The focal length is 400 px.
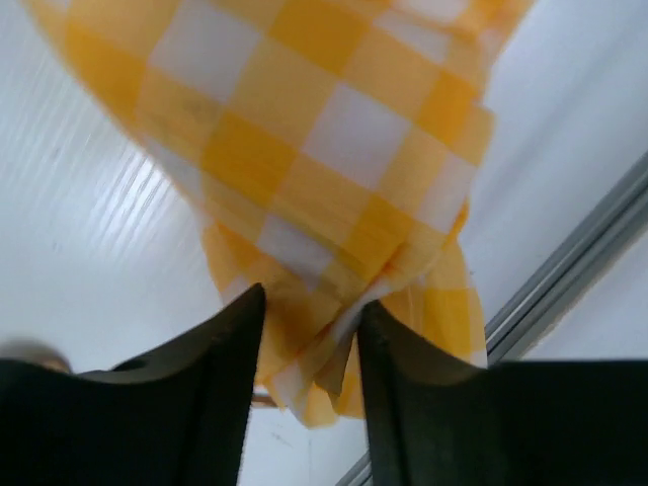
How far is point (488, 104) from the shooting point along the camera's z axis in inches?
8.65

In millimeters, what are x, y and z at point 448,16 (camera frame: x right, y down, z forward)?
(57, -105, 180)

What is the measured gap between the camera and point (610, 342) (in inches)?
12.81

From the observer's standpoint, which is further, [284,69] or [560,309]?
[560,309]

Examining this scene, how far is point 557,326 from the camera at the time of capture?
1.000 feet

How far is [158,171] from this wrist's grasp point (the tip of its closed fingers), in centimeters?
10.6

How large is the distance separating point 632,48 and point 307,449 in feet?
1.124

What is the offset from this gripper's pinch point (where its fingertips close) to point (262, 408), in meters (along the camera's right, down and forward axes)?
(-0.038, 0.100, 0.137)

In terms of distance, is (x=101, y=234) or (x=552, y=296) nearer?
(x=101, y=234)

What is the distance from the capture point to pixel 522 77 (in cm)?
21.5

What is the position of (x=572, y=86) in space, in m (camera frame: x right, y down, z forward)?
(0.143, -0.092, 0.227)

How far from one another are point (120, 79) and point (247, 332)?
4.04 inches

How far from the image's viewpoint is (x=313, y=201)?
0.433ft

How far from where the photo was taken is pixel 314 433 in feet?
1.011

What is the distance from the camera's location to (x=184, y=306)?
0.778ft

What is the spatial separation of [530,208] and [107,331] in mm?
274

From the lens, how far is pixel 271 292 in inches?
5.61

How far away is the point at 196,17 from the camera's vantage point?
137 millimetres

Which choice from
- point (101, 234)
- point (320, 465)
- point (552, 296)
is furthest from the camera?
point (320, 465)

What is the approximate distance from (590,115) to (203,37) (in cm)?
22.7

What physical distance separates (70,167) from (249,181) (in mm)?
112

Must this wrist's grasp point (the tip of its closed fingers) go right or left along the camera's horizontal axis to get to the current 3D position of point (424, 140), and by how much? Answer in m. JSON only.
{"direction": "right", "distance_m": 0.042}

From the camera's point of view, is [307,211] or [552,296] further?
[552,296]

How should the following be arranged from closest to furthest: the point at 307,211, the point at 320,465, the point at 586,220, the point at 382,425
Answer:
the point at 382,425 → the point at 307,211 → the point at 586,220 → the point at 320,465

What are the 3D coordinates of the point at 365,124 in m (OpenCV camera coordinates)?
(0.014, -0.043, 0.140)

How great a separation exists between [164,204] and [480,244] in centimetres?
19.6

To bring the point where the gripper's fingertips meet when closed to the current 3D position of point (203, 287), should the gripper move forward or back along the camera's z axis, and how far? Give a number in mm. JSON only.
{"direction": "forward", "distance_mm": 84}
